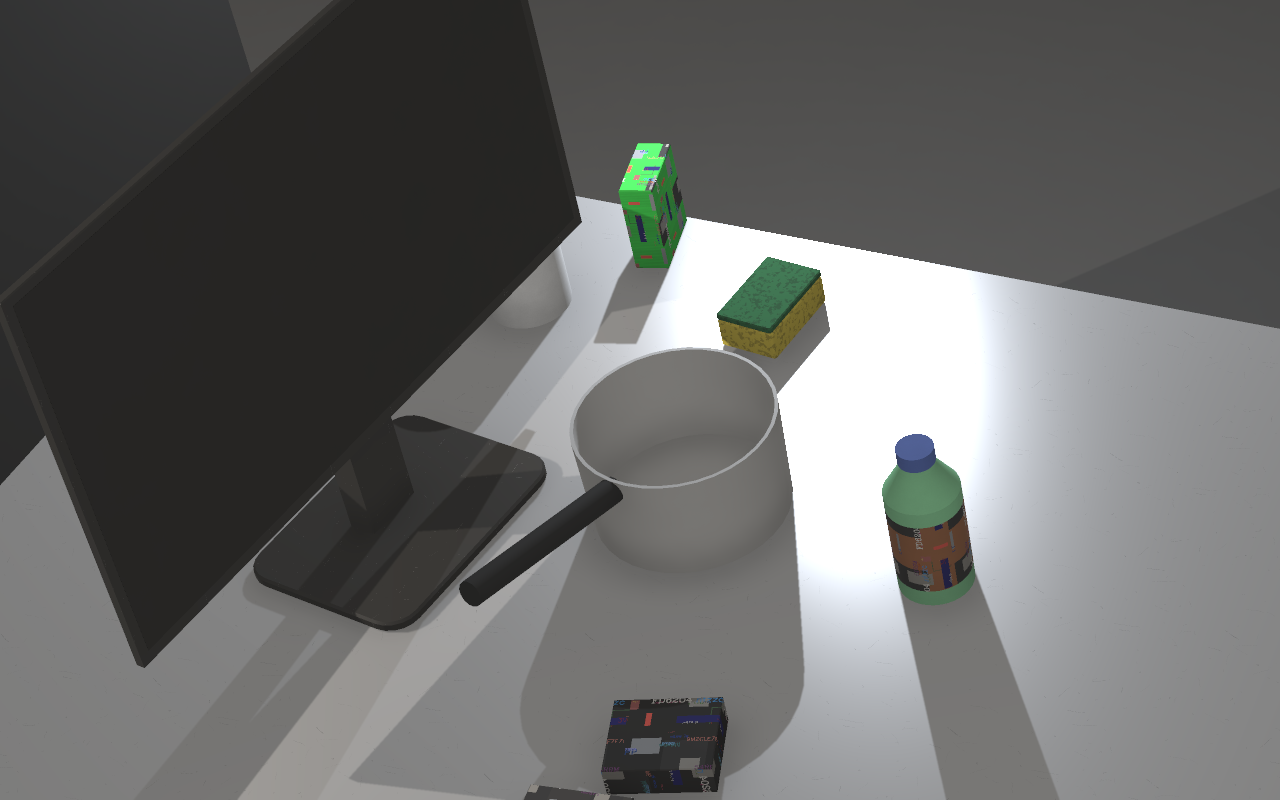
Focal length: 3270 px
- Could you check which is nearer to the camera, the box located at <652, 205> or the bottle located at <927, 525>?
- Looks like the bottle.
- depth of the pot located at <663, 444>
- Close to 273 centimeters.
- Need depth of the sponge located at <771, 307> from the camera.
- It's 279 centimeters away.
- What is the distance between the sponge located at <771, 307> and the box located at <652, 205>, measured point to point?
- Just about 16 centimeters.
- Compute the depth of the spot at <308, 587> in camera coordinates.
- I'd say 267 centimeters.
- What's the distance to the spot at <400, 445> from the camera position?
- Estimated at 278 centimeters.
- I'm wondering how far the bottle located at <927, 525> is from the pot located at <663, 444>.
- 32 centimeters
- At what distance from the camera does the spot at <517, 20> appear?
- Somewhere near 266 centimeters.
